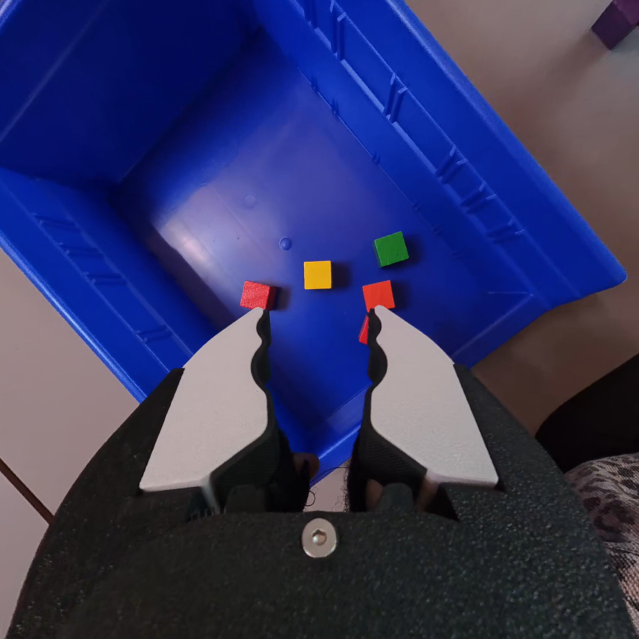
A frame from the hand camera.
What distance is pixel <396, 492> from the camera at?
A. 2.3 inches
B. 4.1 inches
A.
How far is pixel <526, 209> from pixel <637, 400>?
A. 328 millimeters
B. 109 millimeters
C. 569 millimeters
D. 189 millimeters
D.
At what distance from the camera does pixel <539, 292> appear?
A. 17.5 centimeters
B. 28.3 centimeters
A.
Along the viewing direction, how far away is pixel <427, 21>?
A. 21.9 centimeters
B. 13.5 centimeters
A.
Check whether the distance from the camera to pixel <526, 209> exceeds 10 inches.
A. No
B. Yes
A.
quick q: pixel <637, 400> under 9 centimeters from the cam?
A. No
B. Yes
A.
